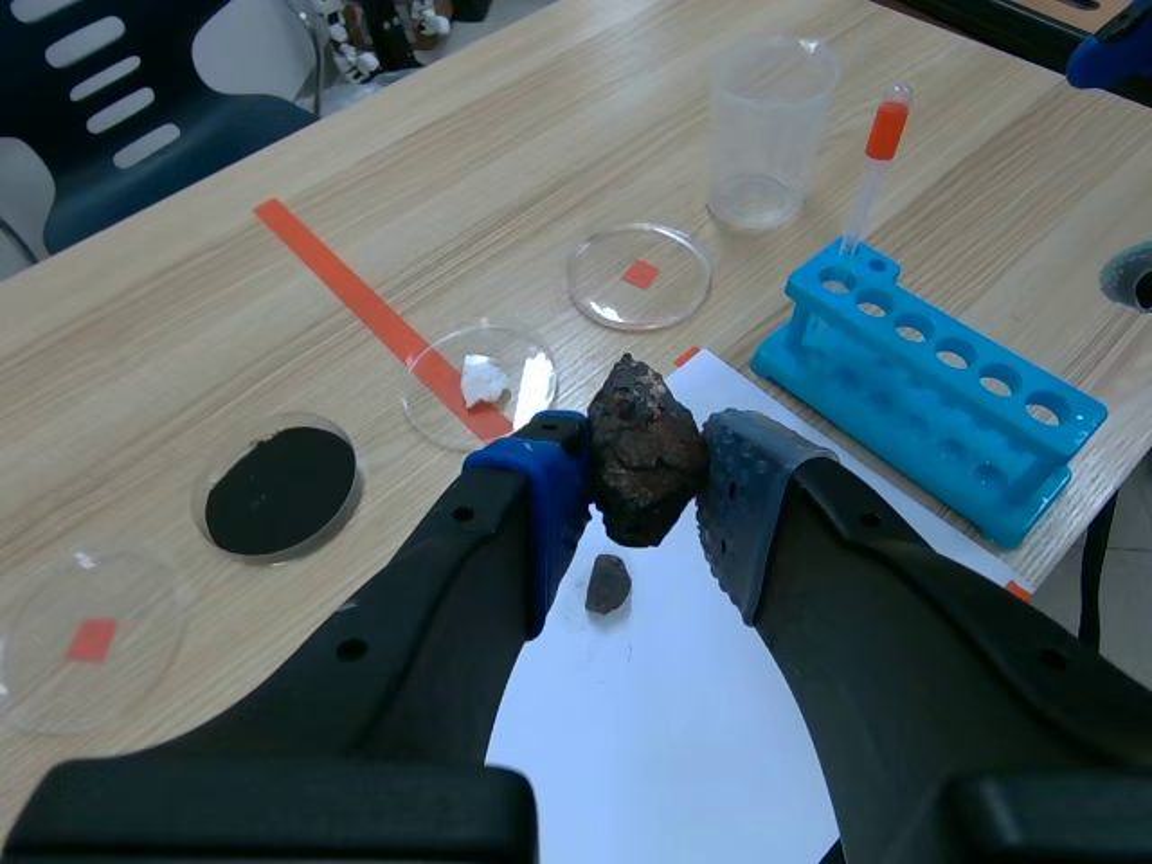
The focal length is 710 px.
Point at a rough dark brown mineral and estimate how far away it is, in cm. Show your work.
Position in the image: (650, 454)
Opposite edges: (592, 452), (704, 447)
Span in the image = √((704 - 592)² + (452 - 447)²) = 112 px
True span ≈ 2.3 cm
Distance = focal length · true span / span in the image = 710 · 2.3 / 112 = 14.6 cm
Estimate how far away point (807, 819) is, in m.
0.282
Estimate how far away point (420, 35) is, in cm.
180.4
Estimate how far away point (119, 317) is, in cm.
46.0
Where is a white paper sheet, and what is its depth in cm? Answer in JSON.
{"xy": [650, 720], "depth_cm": 30.6}
